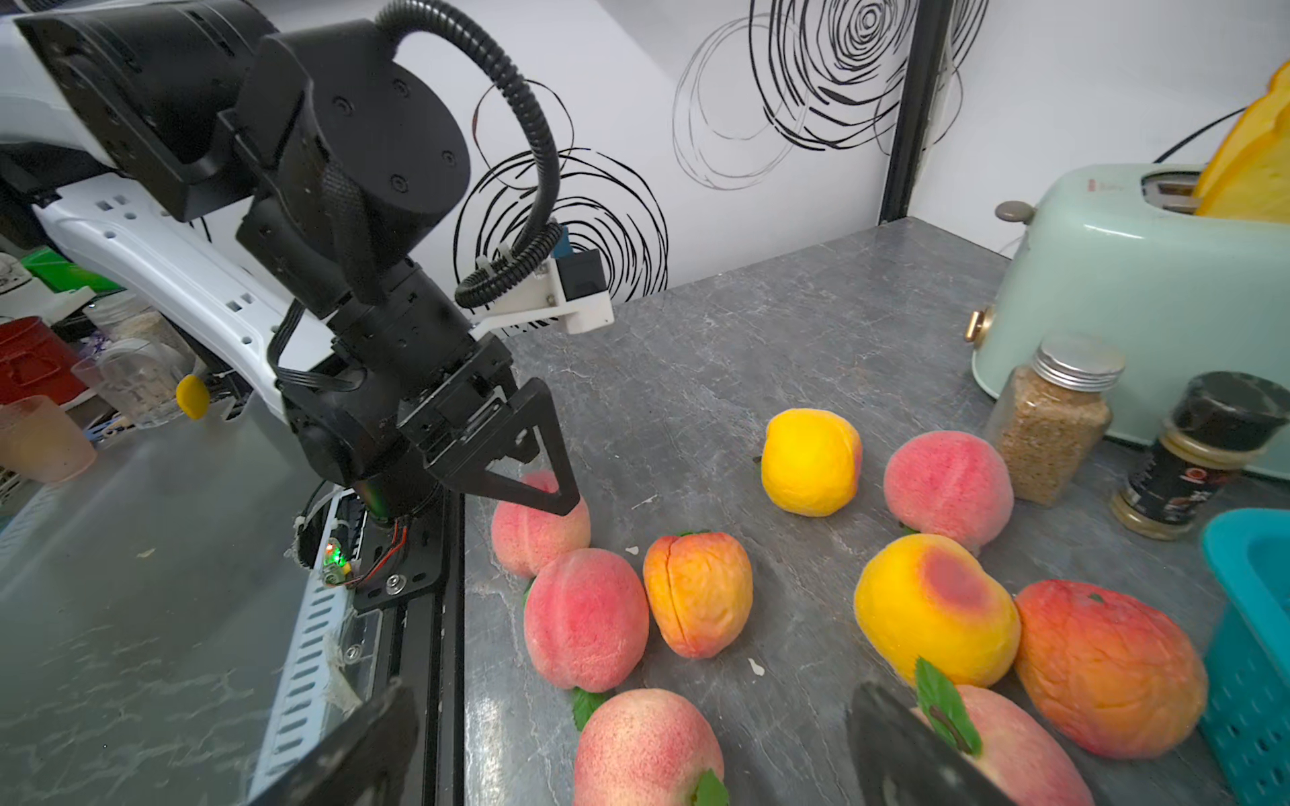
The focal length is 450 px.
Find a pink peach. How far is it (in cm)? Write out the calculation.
Pixel: (588, 608)
Opposite edges: (524, 620), (648, 620)
Size in the image = 648 − 524 = 124 px
Real size ≈ 7.4 cm
Distance = focal length × real size / size in the image = 450 × 7.4 / 124 = 26.9 cm
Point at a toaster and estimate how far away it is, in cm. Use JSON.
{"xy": [1126, 270], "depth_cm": 29.8}
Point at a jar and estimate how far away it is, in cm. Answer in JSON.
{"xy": [1050, 418], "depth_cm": 29.2}
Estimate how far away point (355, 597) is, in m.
0.356
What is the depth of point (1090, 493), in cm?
33.7
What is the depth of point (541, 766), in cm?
26.6
